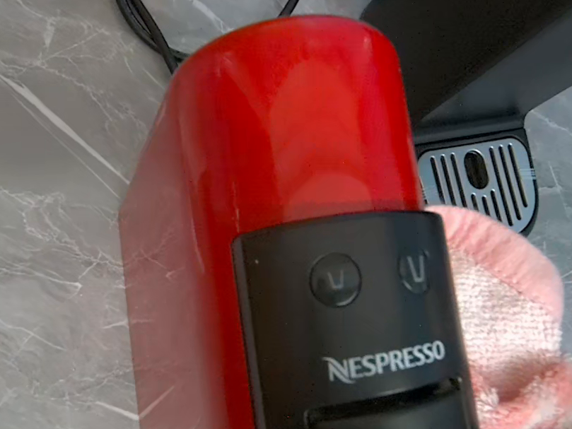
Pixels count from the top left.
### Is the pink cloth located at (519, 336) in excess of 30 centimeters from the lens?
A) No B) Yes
A) No

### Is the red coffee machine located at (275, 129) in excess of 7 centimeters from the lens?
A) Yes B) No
A) Yes

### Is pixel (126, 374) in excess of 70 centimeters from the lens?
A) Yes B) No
B) No

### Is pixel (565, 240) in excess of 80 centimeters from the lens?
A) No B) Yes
A) No

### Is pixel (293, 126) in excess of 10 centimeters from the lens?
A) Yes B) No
A) Yes

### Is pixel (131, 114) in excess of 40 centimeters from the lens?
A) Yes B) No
B) No

